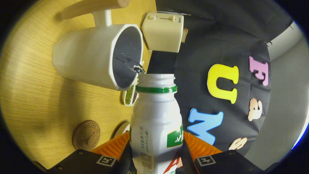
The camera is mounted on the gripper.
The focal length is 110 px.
Depth of the bottle at (156, 131) from the viewer in inches? -> 3.4 in
Is the coaster at (86, 135) more distant from the camera than 4 in? Return a boolean. -> True
camera to the cup at (98, 56) distance pls
(Unit: inches) -> 3.1 in
Is the cream toaster at (163, 31) nearer the camera than the spot at (96, 39), or is it the reverse? -> The spot at (96, 39)
Estimate the distance from the camera to the spot at (79, 41). (Unit: inches) -> 3.3 in
Which is nearer in depth, the spot at (192, 167) or the spot at (145, 167)? -> The spot at (192, 167)
the depth at the spot at (116, 129) in inches? -> 13.1 in
